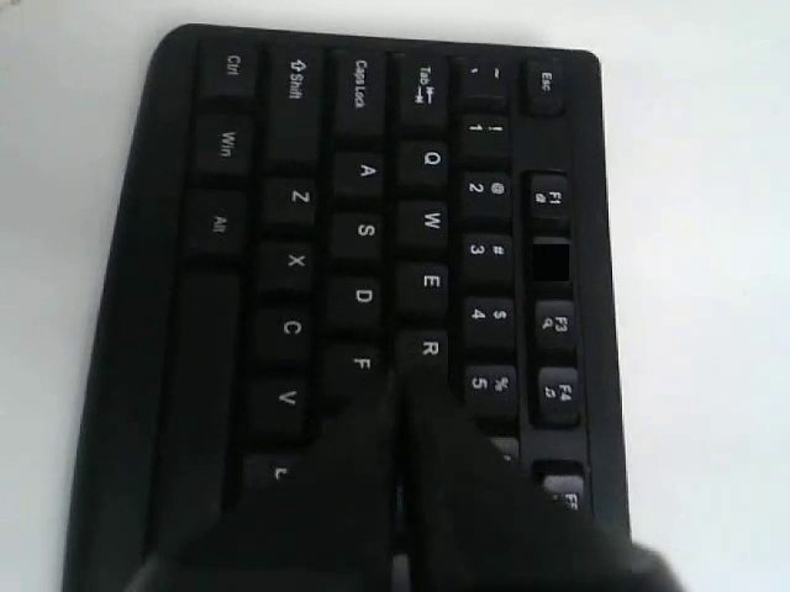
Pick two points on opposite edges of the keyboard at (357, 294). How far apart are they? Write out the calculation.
True size ≈ 14.4 cm
Edge pixels: (101, 311), (610, 279)
Size in pixels = √((610 − 101)² + (311 − 279)²) = 510 px
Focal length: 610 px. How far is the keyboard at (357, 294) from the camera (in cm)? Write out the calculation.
Depth = focal length × true size / size in pixels = 610 × 14.4 / 510 = 17.2 cm
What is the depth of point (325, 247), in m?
0.17
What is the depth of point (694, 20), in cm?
22.6
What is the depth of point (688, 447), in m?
0.19
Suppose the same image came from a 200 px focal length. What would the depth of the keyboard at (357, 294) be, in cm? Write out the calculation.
Depth = focal length × true size / size in pixels = 200 × 14.4 / 510 = 5.6 cm
